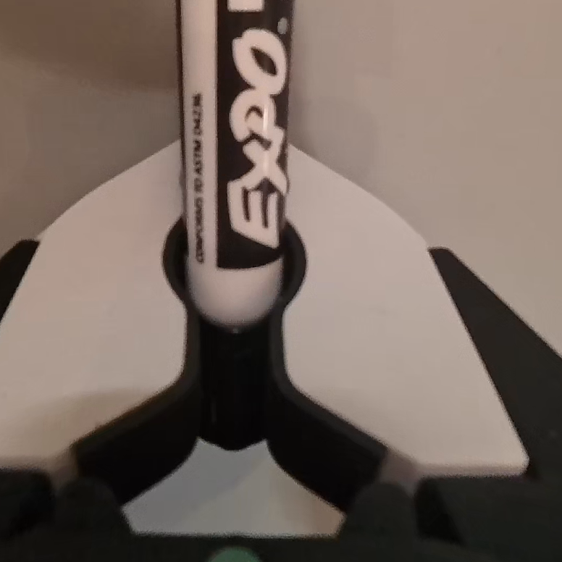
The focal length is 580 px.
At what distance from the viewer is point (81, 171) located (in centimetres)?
14.6

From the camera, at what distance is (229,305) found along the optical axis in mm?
96

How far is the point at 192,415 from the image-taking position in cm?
8.0

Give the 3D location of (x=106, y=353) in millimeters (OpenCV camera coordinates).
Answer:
(-23, 9, 78)

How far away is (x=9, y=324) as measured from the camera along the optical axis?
0.080 m

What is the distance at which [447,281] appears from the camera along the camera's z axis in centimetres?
9.3

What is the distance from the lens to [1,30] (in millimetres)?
131

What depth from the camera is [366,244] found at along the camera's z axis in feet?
0.324

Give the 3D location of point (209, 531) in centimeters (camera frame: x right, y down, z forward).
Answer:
(-2.3, 7.3, 19.0)

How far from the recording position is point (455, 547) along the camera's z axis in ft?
0.196

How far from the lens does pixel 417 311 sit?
0.088m
